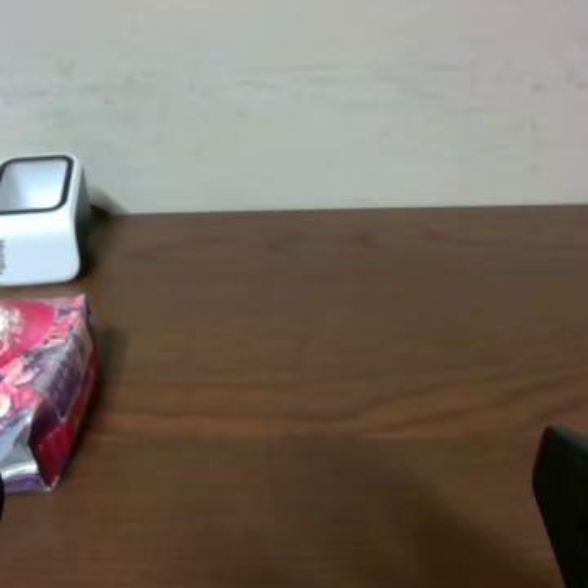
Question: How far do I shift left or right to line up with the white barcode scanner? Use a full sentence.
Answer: The sideways correction needed to align the end effector with the white barcode scanner is 0.198m left.

